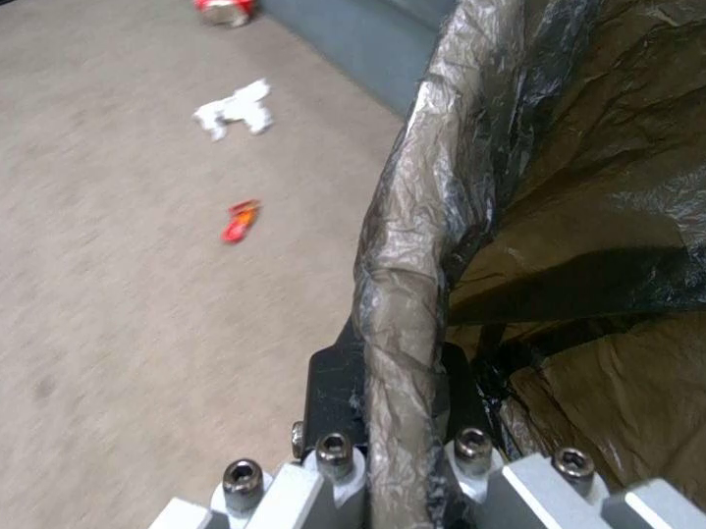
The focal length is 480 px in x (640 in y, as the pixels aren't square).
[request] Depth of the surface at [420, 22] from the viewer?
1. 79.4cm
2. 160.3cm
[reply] 1
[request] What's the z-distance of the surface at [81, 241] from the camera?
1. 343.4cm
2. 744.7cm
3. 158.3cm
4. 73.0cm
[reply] 4
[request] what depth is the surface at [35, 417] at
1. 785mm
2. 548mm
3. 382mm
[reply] 2
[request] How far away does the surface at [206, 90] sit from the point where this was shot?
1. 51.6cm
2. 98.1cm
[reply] 2
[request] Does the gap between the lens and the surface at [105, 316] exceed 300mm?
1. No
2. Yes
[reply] 2
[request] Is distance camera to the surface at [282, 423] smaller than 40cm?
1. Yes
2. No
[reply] 2
